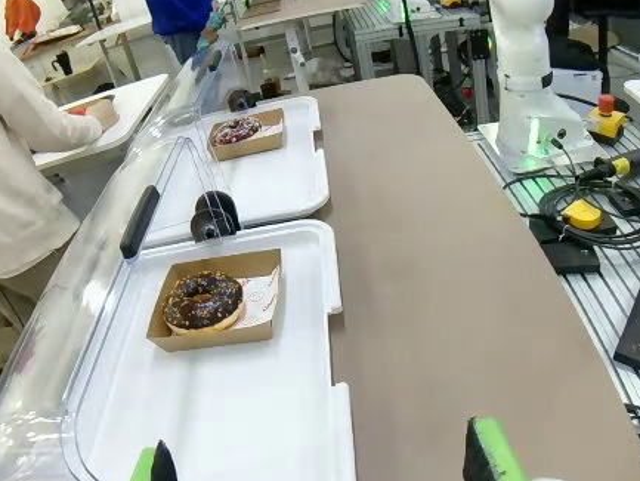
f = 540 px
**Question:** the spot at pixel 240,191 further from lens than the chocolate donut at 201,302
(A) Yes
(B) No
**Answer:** A

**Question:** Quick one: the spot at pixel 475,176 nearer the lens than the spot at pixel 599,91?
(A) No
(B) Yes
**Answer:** B

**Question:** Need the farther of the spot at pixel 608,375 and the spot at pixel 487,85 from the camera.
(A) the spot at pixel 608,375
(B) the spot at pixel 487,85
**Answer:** B

